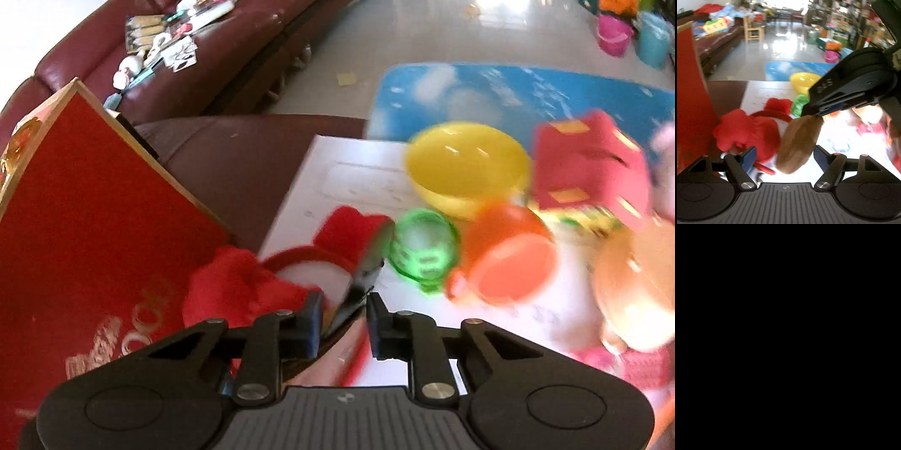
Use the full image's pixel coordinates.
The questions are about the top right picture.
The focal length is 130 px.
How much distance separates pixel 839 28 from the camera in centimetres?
224.5

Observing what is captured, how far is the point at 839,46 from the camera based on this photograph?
1.974m

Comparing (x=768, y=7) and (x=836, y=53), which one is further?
(x=768, y=7)

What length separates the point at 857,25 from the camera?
4.818 feet

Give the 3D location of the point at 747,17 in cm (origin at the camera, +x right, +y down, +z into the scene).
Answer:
(-76.9, -180.4, 187.0)

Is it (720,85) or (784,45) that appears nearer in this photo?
(720,85)

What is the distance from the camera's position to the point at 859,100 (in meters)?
0.152

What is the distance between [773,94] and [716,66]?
1.404 meters

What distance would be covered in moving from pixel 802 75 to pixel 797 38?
9.363 feet

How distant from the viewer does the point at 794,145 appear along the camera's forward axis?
132mm

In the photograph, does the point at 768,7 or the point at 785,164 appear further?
the point at 768,7

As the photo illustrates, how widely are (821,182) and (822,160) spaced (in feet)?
0.151

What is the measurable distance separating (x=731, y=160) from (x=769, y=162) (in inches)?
5.78

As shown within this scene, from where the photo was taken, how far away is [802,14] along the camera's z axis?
343.0 centimetres

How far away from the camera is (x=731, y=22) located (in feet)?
4.837

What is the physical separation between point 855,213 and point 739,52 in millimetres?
2193

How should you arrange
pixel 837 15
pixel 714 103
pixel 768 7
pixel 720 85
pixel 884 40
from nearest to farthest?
pixel 714 103 < pixel 720 85 < pixel 884 40 < pixel 837 15 < pixel 768 7

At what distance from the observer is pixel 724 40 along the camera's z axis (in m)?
1.316

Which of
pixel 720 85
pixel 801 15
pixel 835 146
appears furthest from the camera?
pixel 801 15

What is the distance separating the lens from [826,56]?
64.94 inches

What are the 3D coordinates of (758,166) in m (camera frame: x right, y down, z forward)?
(-0.048, 0.086, 0.189)

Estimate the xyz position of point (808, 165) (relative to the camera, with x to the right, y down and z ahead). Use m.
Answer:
(0.037, 0.099, 0.222)

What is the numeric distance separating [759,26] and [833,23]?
61.42 inches
